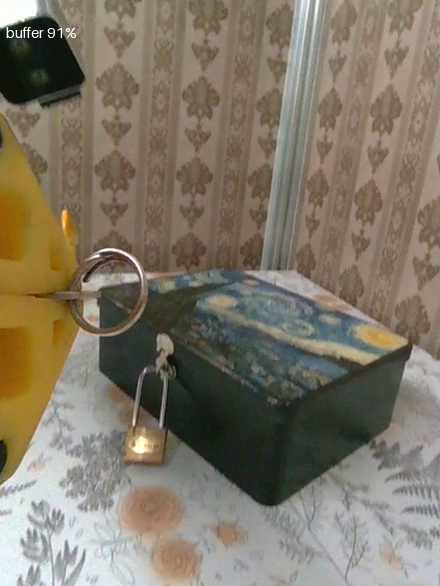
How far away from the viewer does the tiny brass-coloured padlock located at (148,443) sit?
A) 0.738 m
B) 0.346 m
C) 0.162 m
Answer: B)
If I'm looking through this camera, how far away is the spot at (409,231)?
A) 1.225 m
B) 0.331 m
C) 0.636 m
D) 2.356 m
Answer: C)
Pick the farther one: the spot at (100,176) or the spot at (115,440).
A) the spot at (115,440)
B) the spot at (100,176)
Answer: B)
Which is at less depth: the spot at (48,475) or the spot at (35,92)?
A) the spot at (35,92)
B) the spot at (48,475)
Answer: A)
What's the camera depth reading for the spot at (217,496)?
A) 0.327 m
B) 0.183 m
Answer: A)
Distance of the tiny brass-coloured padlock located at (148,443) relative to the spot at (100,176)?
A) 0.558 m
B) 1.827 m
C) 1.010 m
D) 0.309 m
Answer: A)
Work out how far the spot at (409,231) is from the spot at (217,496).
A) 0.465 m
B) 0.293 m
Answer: A)
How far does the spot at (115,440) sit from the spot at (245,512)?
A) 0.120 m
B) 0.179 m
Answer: A)
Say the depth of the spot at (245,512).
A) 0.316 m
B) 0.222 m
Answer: A)
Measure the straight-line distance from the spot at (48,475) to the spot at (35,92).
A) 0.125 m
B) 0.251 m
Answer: B)
